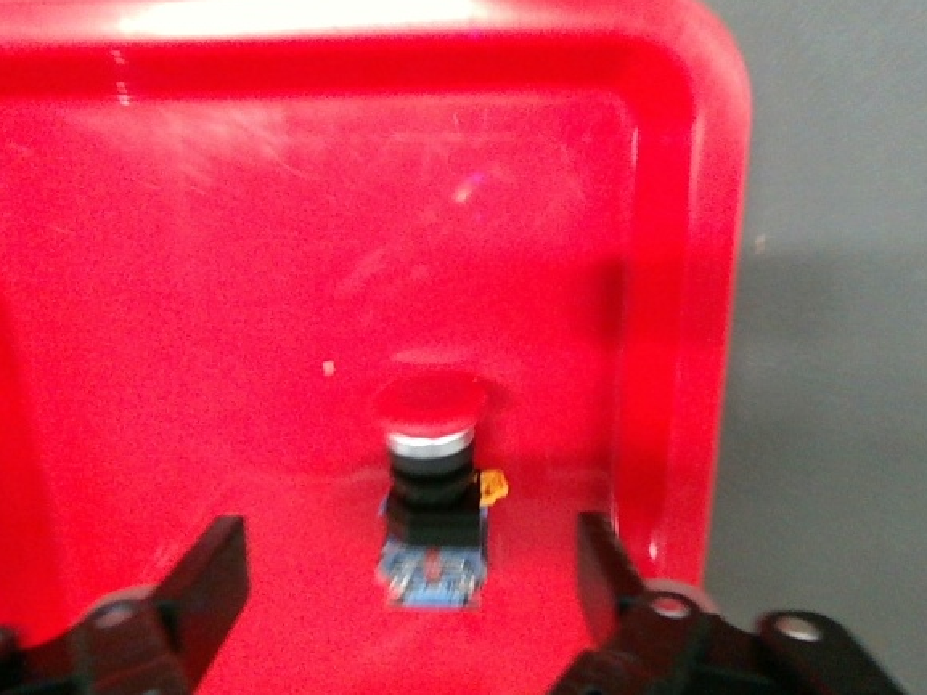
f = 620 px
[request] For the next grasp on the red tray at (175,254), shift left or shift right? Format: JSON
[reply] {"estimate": "left"}
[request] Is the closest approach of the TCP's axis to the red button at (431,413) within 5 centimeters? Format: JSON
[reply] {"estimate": true}
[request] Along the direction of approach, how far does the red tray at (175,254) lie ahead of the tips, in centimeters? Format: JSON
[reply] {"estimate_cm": 5.2}
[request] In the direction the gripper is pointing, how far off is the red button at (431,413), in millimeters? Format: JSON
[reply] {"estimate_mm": 32}
